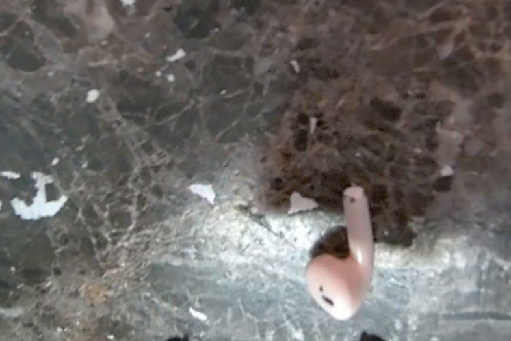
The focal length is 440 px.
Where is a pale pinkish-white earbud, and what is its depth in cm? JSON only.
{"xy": [337, 276], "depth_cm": 11.5}
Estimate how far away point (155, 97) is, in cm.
12.2
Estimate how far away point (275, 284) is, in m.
0.129
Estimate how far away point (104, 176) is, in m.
0.132
